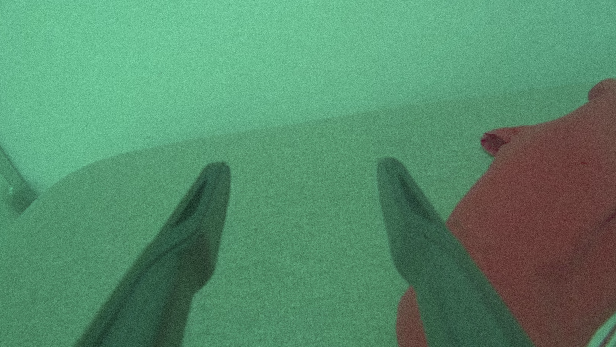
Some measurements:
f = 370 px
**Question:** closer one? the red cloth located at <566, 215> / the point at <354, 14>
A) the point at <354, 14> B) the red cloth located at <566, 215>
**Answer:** B)

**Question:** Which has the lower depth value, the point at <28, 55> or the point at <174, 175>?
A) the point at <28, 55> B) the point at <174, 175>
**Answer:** B)

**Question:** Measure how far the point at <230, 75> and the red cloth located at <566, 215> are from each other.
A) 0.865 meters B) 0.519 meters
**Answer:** B)

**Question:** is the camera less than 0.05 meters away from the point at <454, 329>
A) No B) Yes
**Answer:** A)

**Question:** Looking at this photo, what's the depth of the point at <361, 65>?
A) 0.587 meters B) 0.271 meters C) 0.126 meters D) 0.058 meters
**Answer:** A)

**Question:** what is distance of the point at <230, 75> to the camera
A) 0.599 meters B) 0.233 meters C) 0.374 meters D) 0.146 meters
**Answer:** A)

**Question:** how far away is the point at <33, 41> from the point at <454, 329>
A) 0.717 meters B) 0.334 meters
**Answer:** A)

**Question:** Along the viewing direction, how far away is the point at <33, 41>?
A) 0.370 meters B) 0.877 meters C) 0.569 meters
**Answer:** C)

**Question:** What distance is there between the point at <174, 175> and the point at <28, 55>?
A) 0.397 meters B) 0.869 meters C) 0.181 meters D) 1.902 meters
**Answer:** A)

